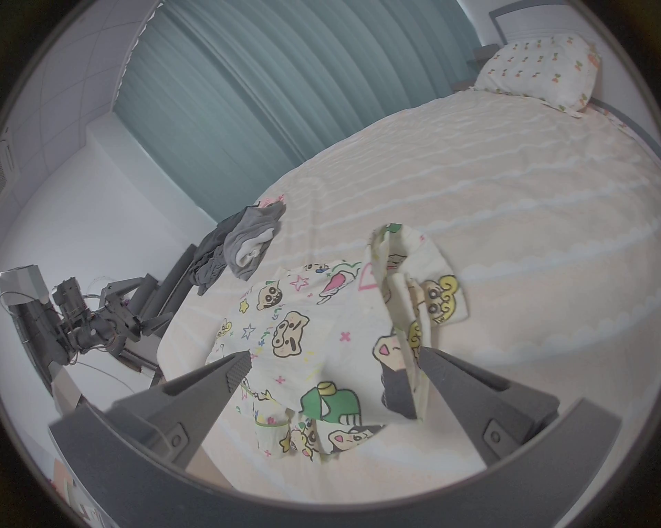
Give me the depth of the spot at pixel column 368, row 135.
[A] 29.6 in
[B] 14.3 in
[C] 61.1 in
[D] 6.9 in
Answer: A
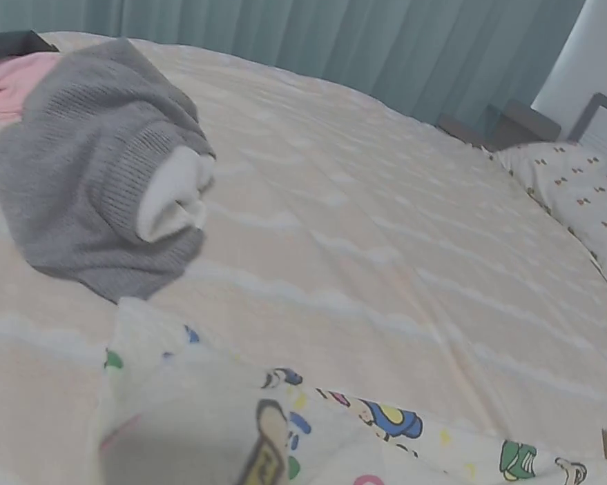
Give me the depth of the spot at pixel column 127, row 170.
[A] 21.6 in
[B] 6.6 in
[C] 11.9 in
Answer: B
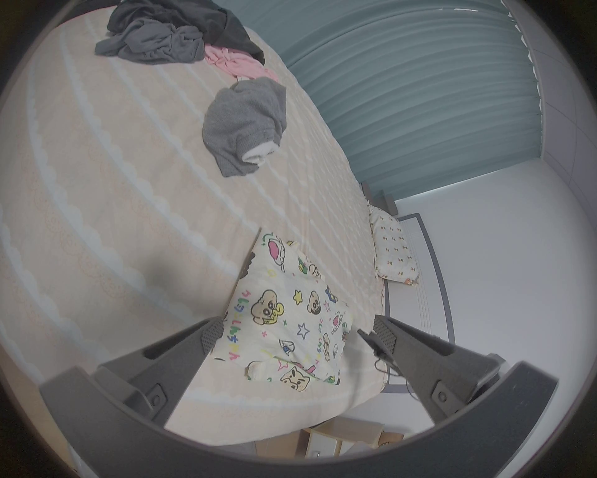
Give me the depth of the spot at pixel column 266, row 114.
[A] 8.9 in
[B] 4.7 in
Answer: A
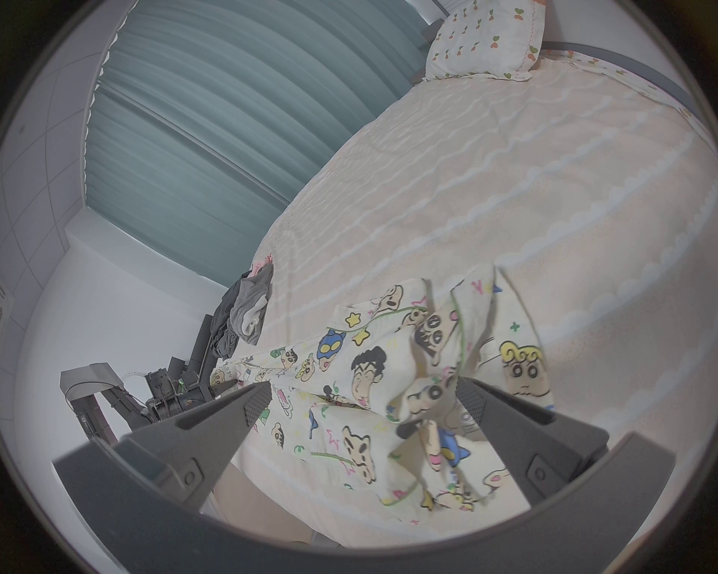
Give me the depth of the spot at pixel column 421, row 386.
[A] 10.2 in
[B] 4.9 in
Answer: B
